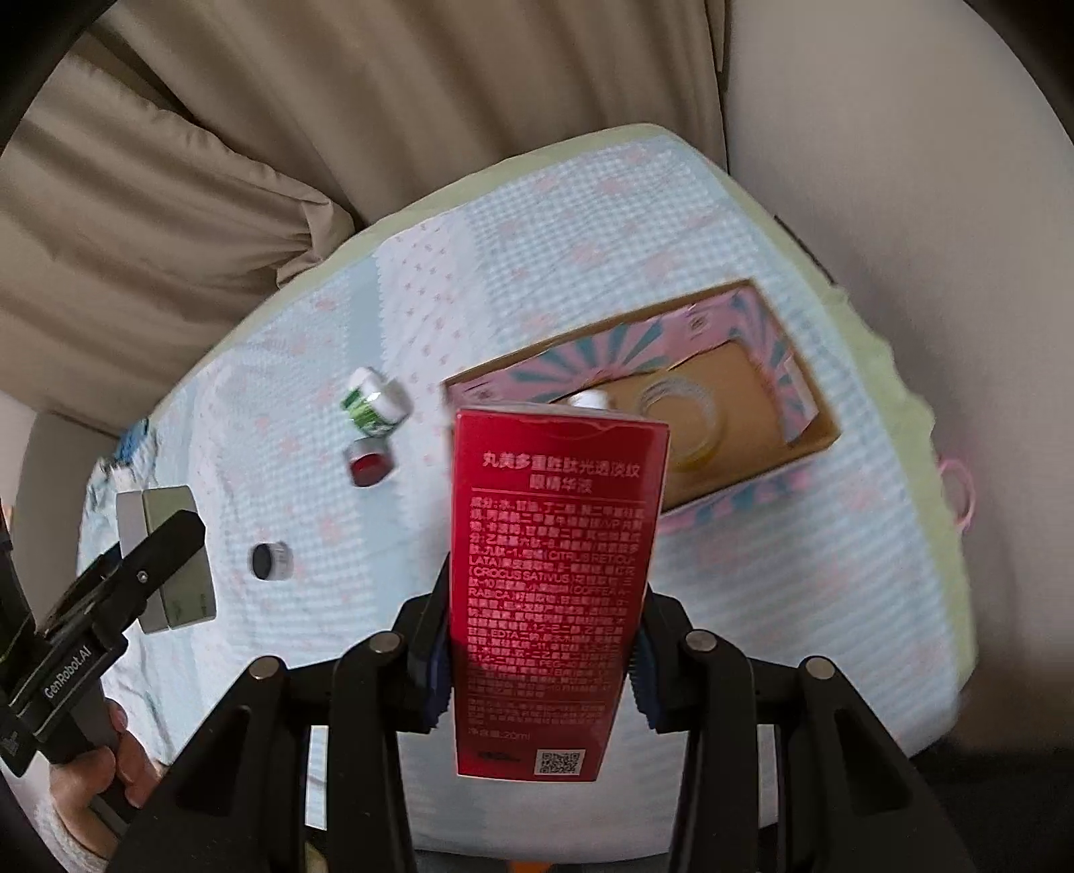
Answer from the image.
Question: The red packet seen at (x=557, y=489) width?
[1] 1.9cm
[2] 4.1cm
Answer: [2]

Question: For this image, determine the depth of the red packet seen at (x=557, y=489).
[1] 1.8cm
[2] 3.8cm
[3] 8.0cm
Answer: [3]

